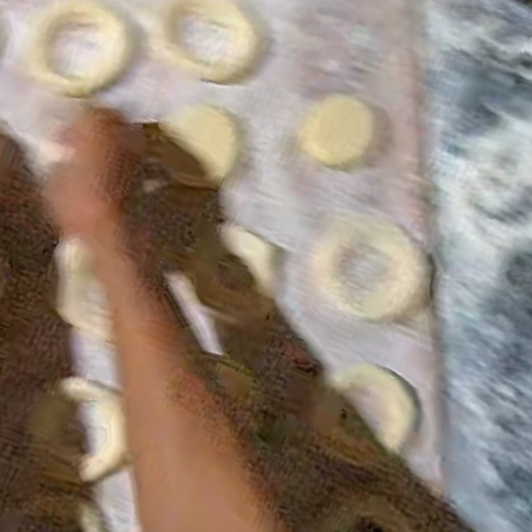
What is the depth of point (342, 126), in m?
0.557
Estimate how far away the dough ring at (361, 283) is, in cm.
53.8
